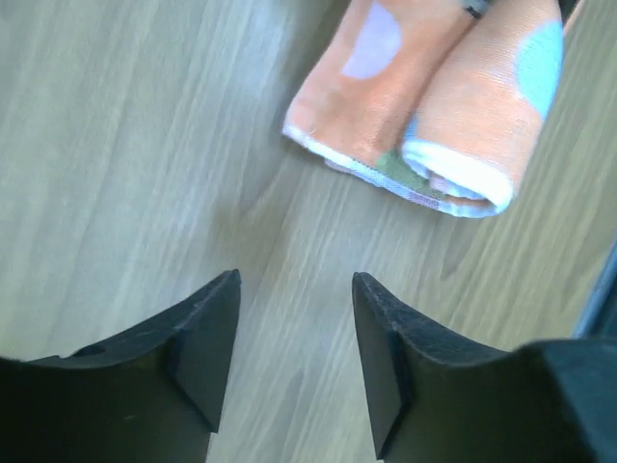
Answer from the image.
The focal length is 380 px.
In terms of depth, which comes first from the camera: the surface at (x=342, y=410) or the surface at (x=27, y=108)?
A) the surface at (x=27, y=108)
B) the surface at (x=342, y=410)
A
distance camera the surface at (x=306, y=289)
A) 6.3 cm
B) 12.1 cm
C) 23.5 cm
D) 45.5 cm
C
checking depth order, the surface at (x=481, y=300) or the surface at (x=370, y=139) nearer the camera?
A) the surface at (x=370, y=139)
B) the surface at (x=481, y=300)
A
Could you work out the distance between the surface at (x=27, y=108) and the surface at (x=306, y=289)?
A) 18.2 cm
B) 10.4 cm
A
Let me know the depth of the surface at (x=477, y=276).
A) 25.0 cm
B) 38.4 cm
A
